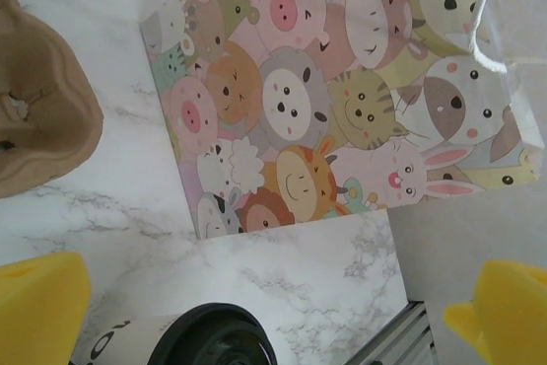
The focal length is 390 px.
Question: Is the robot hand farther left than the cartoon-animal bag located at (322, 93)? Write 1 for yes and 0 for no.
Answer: 1

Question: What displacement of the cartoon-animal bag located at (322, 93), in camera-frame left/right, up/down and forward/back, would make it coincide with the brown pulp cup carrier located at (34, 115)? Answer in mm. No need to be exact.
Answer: 192 mm left; 15 mm down; 2 mm back

